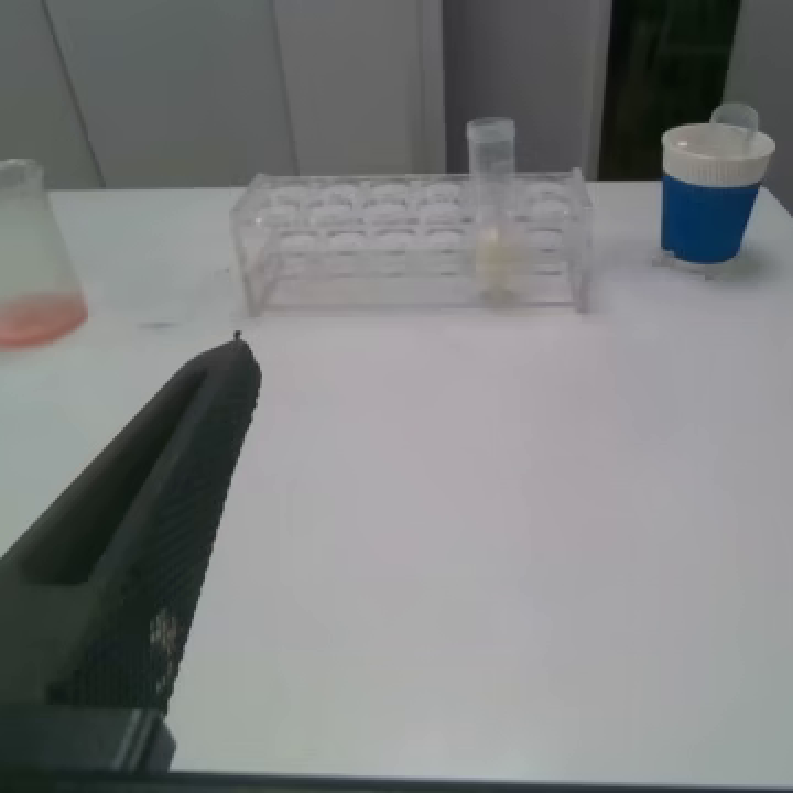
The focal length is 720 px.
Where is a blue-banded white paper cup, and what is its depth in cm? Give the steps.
Pixel: (719, 153)
Endpoints: (715, 261), (720, 109)
Apparent span = √((720 − 715)² + (261 − 109)²) = 152 px
Actual span ≈ 11.0 cm
Distance = focal length × actual span ÷ apparent span = 720 × 11.0 ÷ 152 = 52.1 cm
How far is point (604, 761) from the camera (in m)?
0.257
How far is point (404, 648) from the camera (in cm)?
29.4
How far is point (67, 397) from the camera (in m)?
0.432
